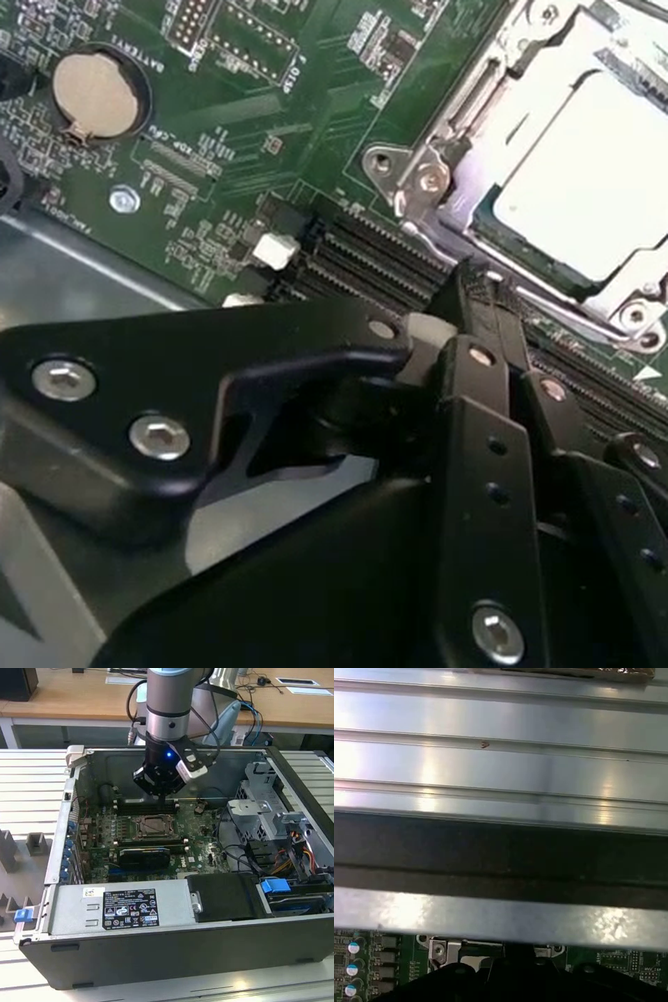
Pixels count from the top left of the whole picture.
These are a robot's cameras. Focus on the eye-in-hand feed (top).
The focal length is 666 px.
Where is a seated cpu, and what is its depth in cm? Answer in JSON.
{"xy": [610, 172], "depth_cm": 16.4}
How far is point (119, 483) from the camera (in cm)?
6.4
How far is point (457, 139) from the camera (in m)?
0.162
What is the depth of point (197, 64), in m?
0.159
